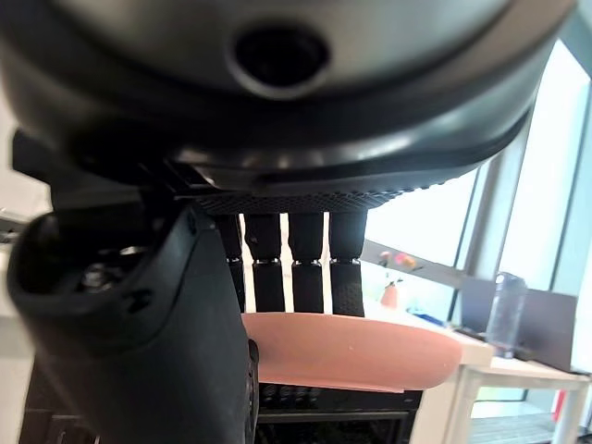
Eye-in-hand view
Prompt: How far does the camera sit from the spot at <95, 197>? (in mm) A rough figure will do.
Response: 52

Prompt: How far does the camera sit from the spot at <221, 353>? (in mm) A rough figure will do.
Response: 66

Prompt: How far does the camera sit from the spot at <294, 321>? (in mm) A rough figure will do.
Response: 107

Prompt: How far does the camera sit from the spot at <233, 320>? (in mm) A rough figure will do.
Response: 73

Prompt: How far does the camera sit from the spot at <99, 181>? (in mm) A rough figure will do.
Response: 52

